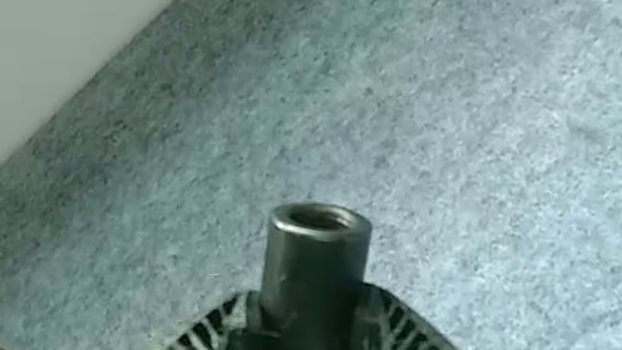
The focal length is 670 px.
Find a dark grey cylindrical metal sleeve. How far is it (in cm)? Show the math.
Position in the image: (319, 242)
Opposite edges: (261, 303), (353, 315)
Apparent size = sqrt((353 - 261)**2 + (315 - 303)**2) = 93 px
Actual size ~ 1.6 cm
Distance from the camera = focal length * actual size / apparent size = 670 * 1.6 / 93 = 11.5 cm
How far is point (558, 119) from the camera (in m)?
0.227
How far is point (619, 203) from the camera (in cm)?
20.3
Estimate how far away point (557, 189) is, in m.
0.215
